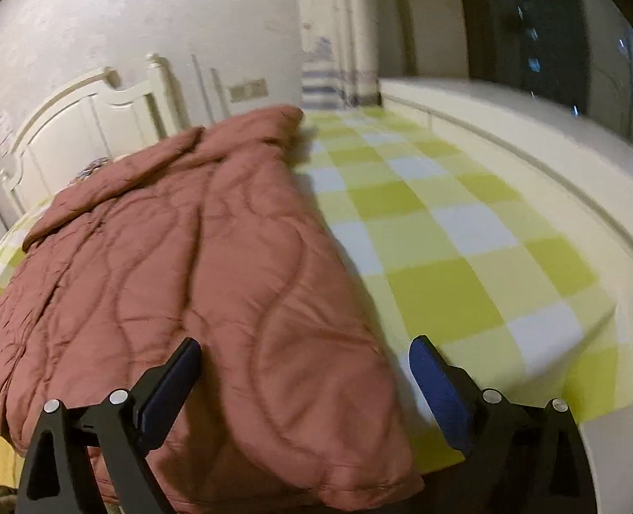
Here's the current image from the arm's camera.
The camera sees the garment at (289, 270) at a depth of 131 millimetres.
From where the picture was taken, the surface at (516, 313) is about 117 millimetres away.
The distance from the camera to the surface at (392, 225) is 190 millimetres.
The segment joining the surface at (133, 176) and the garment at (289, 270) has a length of 306 millimetres.
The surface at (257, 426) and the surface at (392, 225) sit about 157 millimetres from each other.
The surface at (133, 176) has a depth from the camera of 292 millimetres.
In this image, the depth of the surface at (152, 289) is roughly 144 millimetres.
